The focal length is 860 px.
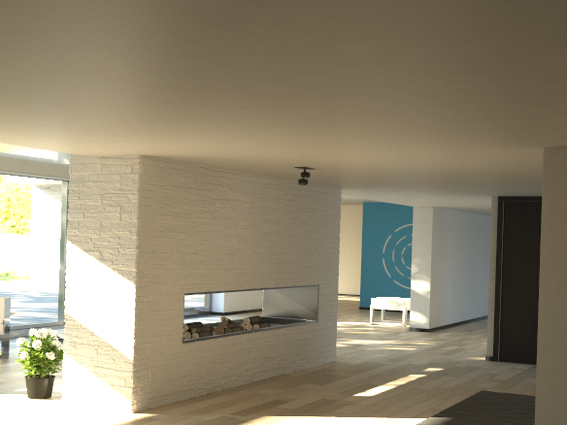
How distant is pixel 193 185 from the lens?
23.4ft

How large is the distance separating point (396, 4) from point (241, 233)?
5.67 meters

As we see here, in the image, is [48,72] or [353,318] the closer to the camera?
[48,72]

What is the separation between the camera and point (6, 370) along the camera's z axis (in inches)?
326

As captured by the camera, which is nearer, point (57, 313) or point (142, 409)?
point (142, 409)

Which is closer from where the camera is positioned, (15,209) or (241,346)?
(241,346)

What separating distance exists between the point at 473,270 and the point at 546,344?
34.5 feet

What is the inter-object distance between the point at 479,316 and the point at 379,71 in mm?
13444

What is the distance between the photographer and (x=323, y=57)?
2910 millimetres

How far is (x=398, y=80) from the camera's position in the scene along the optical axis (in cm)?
326

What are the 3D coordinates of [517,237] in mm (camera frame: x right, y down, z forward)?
(2746, 293, 10122)

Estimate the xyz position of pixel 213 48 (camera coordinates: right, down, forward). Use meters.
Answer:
(-0.23, -0.53, 2.81)

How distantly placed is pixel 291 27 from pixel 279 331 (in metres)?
6.21

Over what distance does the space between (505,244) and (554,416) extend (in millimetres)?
5234

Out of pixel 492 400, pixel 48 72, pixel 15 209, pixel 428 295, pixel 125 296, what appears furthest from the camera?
pixel 428 295

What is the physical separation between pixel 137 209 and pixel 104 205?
1.05ft

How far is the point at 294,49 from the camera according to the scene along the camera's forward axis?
2793 mm

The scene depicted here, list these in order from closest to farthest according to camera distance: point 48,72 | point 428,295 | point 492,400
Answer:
point 48,72 < point 492,400 < point 428,295

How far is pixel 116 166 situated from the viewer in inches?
259

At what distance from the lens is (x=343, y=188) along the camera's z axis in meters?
9.72

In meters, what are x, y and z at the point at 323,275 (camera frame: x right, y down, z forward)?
(0.44, 0.69, 9.39)

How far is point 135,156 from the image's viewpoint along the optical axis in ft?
21.3

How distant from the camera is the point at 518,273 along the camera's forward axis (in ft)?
33.1
